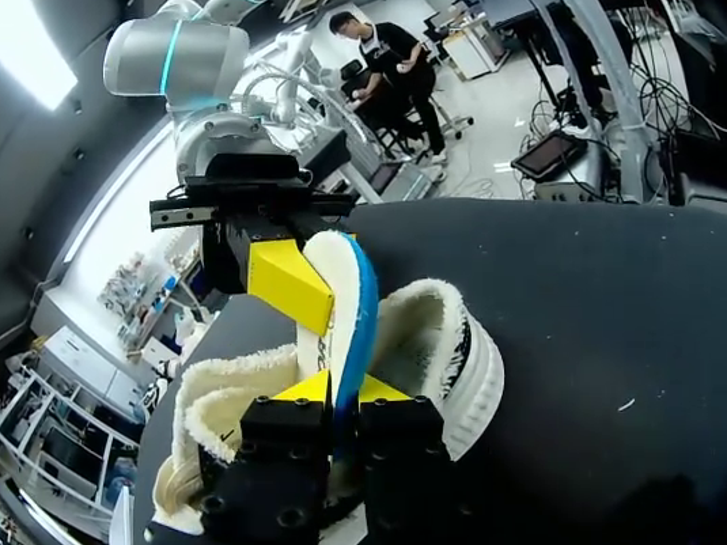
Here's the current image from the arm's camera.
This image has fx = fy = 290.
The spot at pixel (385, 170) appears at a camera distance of 1.7 m.
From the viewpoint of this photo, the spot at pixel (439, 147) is 2.2 m away.
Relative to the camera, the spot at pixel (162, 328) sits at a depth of 3.5 m.
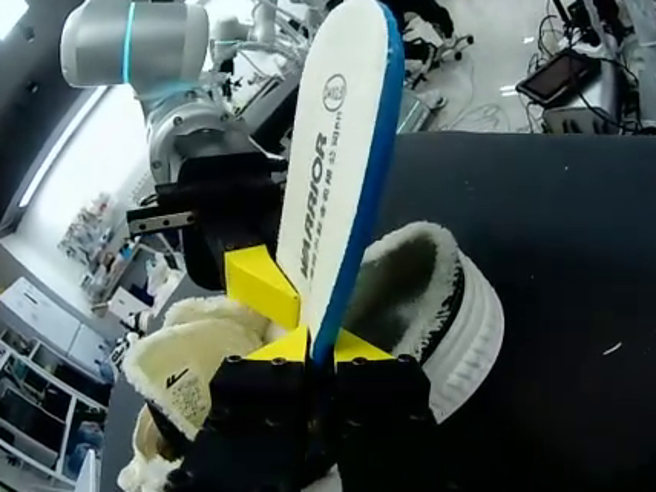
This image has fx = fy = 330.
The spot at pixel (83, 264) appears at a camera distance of 3.8 m.
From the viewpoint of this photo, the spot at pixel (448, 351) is 0.1 m away.
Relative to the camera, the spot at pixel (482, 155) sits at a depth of 0.2 m.
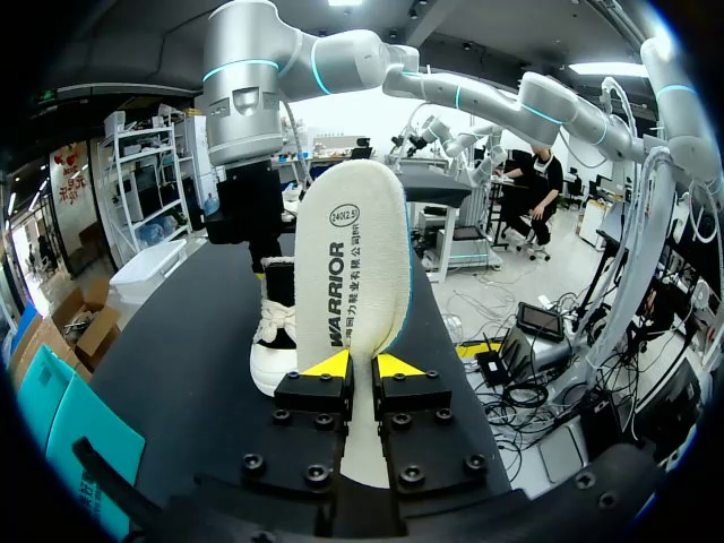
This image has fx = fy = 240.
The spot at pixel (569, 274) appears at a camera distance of 1.9 m.
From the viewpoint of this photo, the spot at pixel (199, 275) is 0.5 m away.
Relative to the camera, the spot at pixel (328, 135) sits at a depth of 4.3 m.
